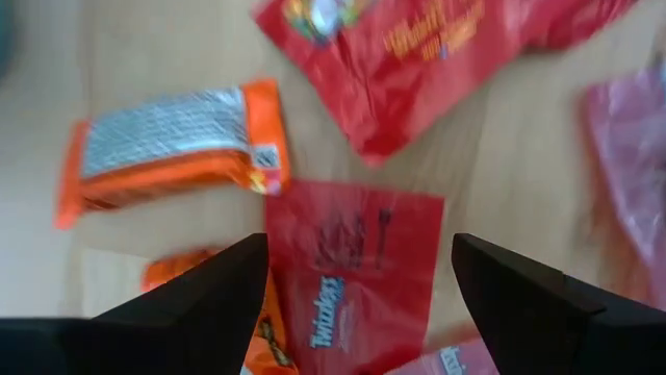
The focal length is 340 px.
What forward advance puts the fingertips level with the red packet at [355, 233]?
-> 0.5 centimetres
